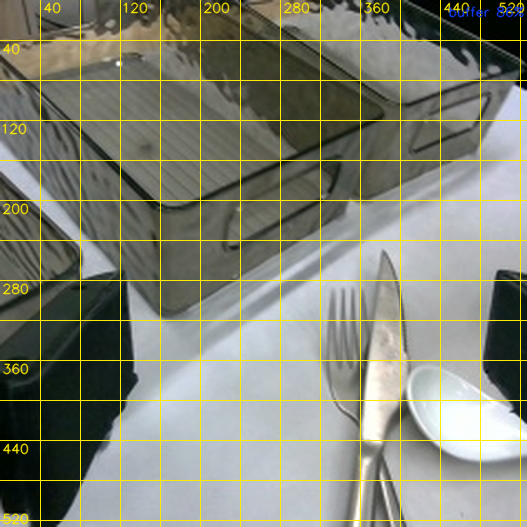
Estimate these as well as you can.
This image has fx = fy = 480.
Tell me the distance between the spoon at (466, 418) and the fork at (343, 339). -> The distance is about 7.0 cm.
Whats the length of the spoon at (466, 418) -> Around 6.3 cm, longest side.
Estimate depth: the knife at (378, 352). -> Maybe 23.7 cm.
